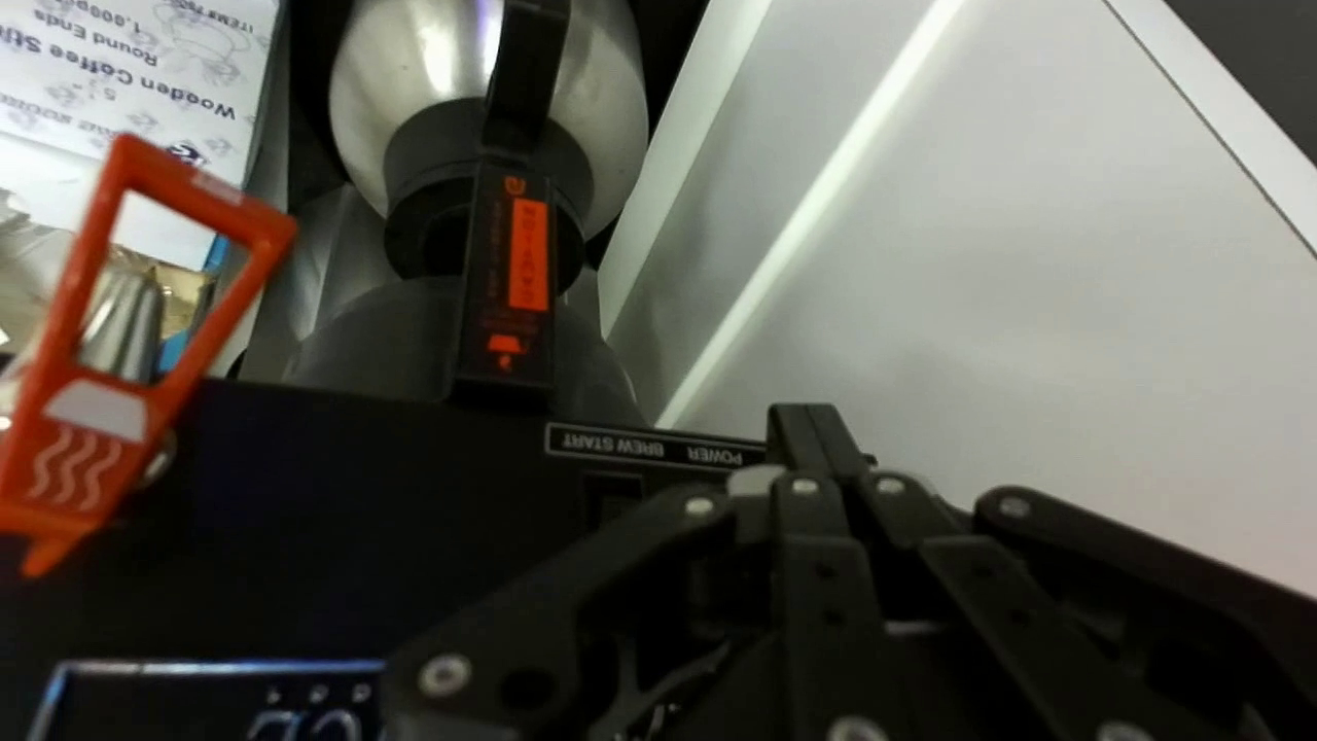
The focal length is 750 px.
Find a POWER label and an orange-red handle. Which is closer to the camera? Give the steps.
POWER label: pixel (716, 455), depth ≈ 19.8 cm
Orange-red handle: pixel (46, 464), depth ≈ 10.3 cm
Depths: 10.3 < 19.8
Closer: orange-red handle
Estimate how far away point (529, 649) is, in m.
0.089
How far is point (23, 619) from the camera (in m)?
0.124
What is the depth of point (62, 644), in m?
0.124
